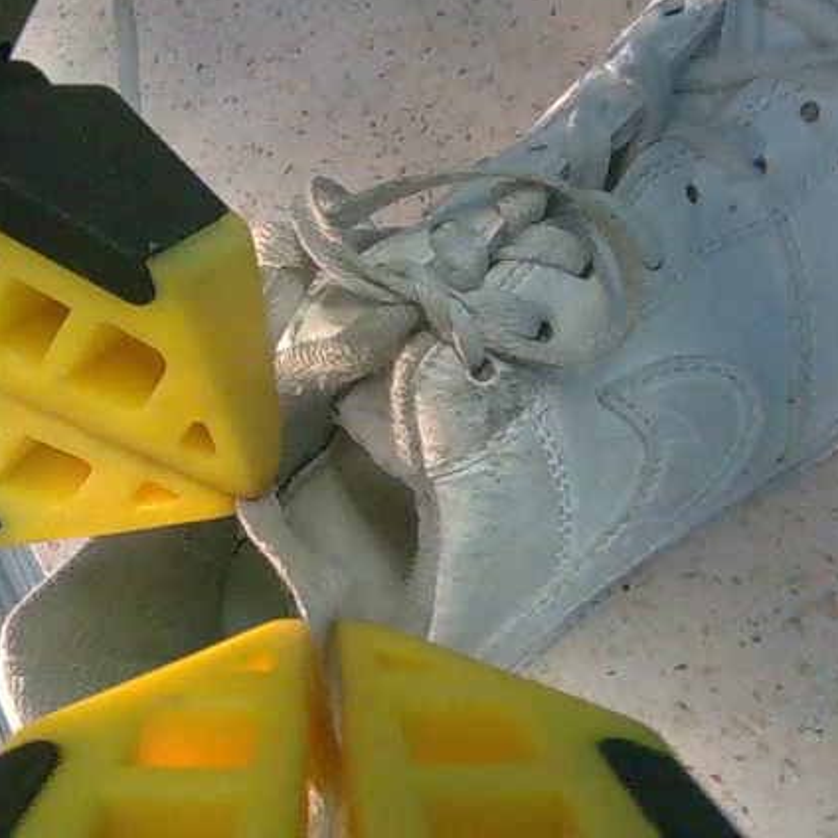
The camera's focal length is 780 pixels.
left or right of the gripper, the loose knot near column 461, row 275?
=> right
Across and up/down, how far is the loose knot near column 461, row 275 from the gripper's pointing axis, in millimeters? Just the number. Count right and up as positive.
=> 22, 31
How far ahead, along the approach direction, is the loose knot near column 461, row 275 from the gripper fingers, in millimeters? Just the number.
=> 50
